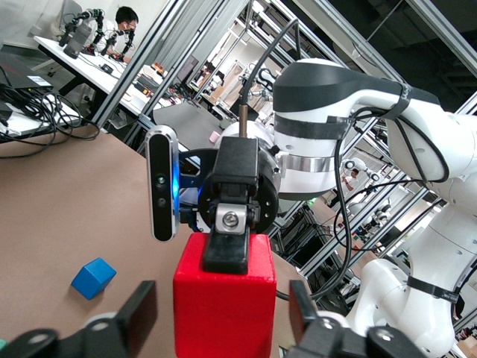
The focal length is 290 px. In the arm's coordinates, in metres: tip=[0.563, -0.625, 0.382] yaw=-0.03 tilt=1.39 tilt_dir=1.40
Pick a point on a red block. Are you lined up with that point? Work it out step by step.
Red block: at (224, 311)
Going straight down, the gripper lands at: (222, 291)
Offset right in the image ~ -0.004 m
Offset up in the image ~ -0.027 m
Image right, in the arm's axes = (cos(yaw), sin(yaw)) = (cos(-0.03), sin(-0.03)) = (1.000, -0.030)
Image up, in the arm's axes = (-sin(yaw), cos(yaw)) = (0.030, 1.000)
Move = offset right * image right + offset up * image up = -0.004 * (1.000, -0.030) + (-0.027) * (0.030, 1.000) = (-0.005, -0.027) m
New position = tip + move = (0.563, -0.625) + (-0.005, -0.027) = (0.558, -0.652) m
Distance to move = sqrt((-0.005)**2 + (-0.027)**2) = 0.027 m
Lined up (within 0.02 m)? 0.027 >= 0.02, so no
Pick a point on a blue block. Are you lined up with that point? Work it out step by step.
Blue block: at (97, 274)
Going straight down, the gripper lands at: (222, 291)
Offset right in the image ~ -0.068 m
Offset up in the image ~ 0.302 m
Image right, in the arm's axes = (cos(yaw), sin(yaw)) = (cos(-0.03), sin(-0.03)) = (1.000, -0.030)
Image up, in the arm's axes = (-sin(yaw), cos(yaw)) = (0.030, 1.000)
Move = offset right * image right + offset up * image up = -0.068 * (1.000, -0.030) + 0.302 * (0.030, 1.000) = (-0.059, 0.304) m
New position = tip + move = (0.563, -0.625) + (-0.059, 0.304) = (0.504, -0.321) m
Distance to move = sqrt((-0.059)**2 + 0.304**2) = 0.310 m
Lined up (within 0.02 m)? 0.310 >= 0.02, so no
